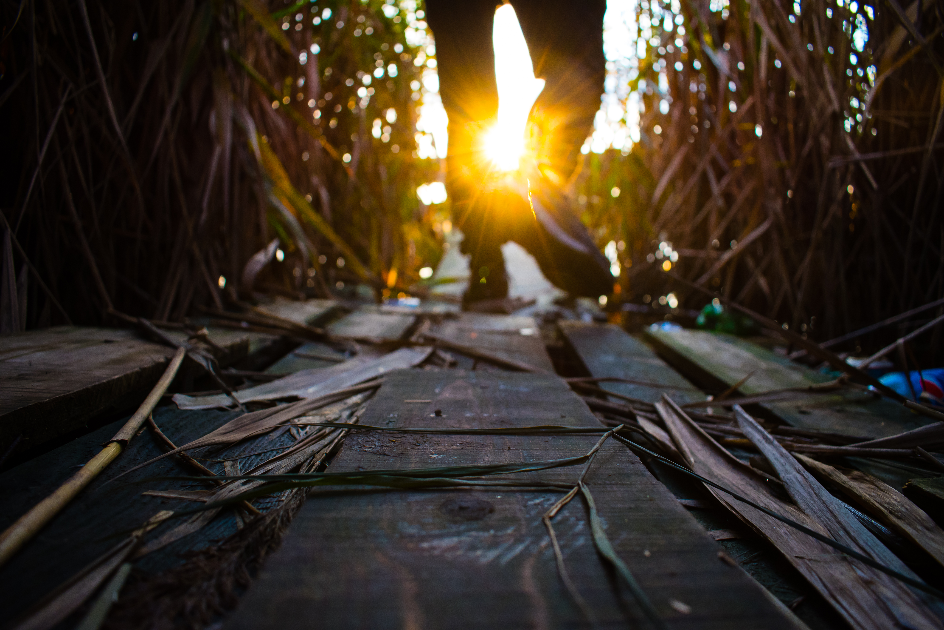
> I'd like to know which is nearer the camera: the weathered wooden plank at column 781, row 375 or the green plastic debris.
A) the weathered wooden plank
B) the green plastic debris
A) the weathered wooden plank
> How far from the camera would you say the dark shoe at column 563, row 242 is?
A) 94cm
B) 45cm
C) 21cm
A) 94cm
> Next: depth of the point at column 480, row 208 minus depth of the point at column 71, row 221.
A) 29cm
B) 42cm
B) 42cm
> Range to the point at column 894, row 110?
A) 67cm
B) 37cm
A) 67cm
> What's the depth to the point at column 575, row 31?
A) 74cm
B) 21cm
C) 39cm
A) 74cm
